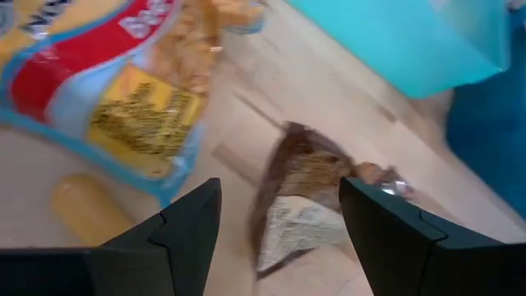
Suppose the ramen packet at (108, 60) doesn't move. Would the teal bin at (430, 42) have to travel farther from the camera or closer to the camera to reach it?
A) farther B) closer
B)
Quick one: left or right to line the gripper up with the teal bin at (430, 42)?
A) right B) left
A)
Moving the teal bin at (430, 42) horizontally to reach the ramen packet at (108, 60): right or left?
A) right B) left
B)
